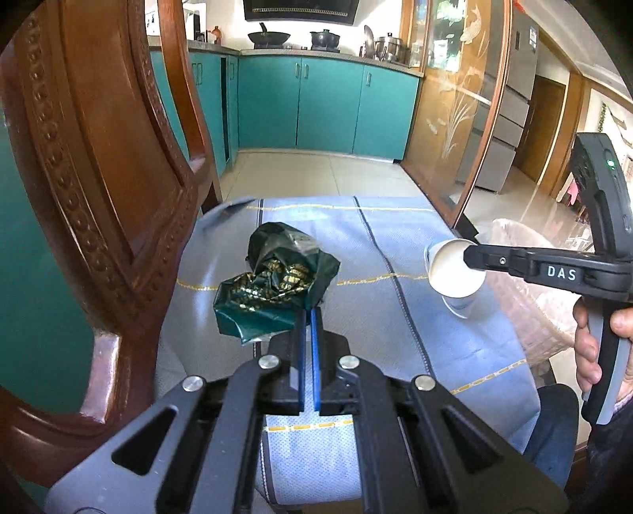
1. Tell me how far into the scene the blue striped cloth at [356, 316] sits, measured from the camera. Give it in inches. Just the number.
9.7
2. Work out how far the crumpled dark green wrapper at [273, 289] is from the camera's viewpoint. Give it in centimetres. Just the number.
12.3
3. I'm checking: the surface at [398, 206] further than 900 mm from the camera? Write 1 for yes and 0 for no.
0
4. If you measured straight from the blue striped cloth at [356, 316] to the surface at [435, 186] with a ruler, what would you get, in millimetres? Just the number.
1391
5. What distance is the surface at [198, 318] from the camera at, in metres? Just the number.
0.229
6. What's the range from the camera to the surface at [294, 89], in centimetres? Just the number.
134.9
